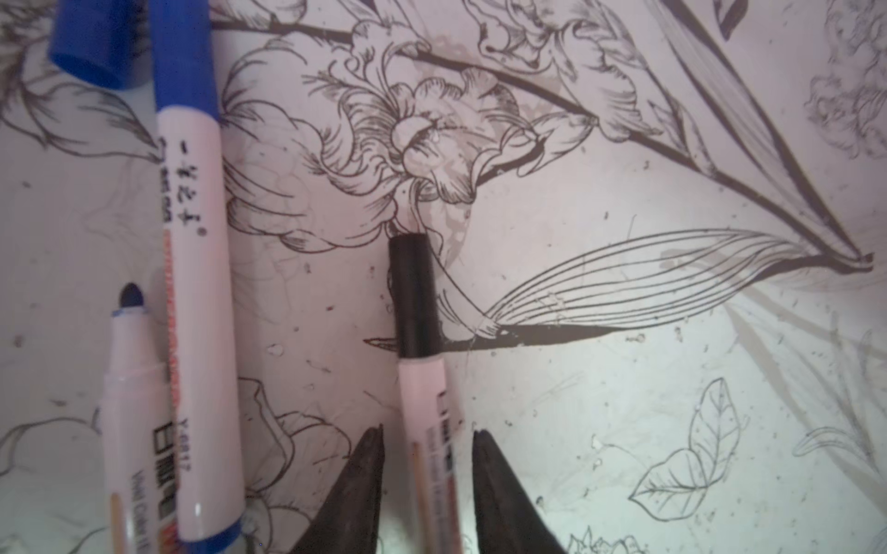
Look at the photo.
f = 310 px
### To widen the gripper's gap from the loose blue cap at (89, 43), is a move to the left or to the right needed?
right

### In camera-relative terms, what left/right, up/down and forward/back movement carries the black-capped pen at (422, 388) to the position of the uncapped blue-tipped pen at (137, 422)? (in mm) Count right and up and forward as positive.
-67, -1, -18

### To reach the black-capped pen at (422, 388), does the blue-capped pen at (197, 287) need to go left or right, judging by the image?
right

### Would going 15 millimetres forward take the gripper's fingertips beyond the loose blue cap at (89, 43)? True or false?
False

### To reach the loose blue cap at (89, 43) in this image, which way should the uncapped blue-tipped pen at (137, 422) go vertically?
up

